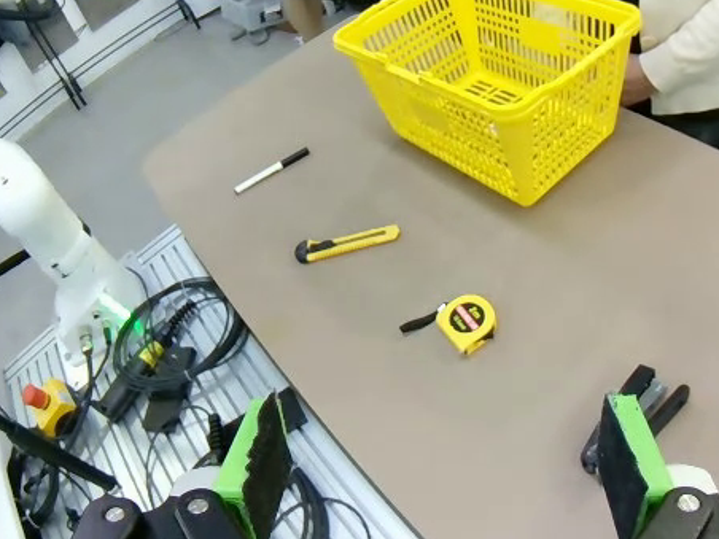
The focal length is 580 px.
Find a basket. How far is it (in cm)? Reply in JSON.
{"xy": [493, 70], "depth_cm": 91.0}
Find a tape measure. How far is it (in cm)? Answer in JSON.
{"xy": [465, 318], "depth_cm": 61.7}
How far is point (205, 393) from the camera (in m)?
0.82
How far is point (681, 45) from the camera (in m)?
0.70
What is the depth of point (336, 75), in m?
1.06
